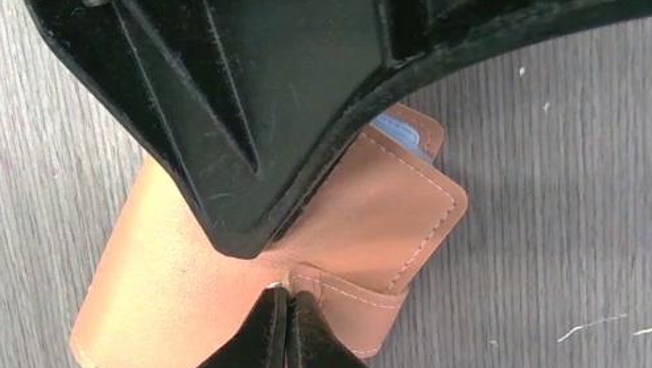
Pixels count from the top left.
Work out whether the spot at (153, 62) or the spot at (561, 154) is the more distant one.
the spot at (561, 154)
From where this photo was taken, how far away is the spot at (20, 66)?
17.2 cm
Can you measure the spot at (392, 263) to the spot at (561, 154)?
5.8 cm
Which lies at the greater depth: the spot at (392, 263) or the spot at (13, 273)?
the spot at (13, 273)
